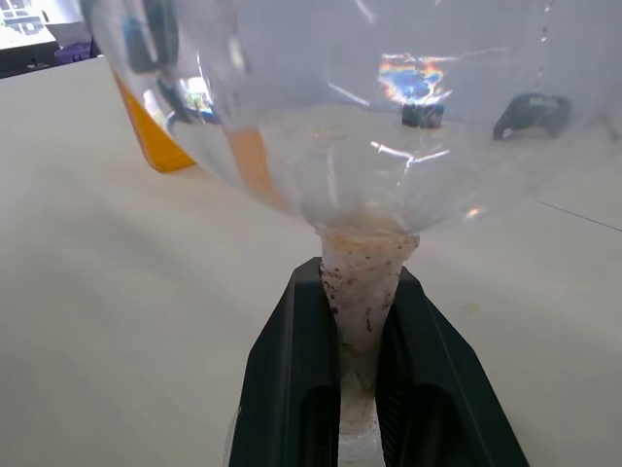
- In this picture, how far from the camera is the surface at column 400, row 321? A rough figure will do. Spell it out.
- sixty-five millimetres
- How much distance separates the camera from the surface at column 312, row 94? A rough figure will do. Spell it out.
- sixty-seven millimetres
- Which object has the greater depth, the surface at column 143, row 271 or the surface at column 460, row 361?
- the surface at column 143, row 271
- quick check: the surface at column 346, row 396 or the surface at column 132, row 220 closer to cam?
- the surface at column 346, row 396
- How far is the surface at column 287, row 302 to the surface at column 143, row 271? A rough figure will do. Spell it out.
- one hundred thirty millimetres
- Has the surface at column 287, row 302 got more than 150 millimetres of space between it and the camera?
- no
